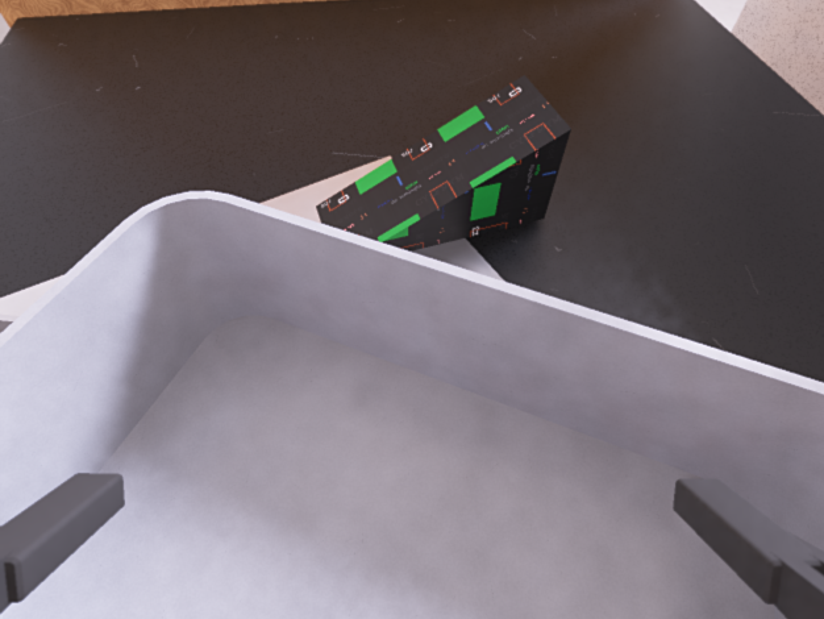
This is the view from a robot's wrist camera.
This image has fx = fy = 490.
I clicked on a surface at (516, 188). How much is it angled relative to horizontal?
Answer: Approx. 90 deg.
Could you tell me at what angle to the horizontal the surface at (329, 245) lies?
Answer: Approx. 90 deg.
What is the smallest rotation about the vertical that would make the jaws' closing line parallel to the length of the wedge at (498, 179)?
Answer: Approx. 19 deg.
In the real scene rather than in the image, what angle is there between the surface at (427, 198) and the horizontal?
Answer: Approx. 26 deg.
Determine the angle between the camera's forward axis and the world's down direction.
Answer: Approx. 36 deg.
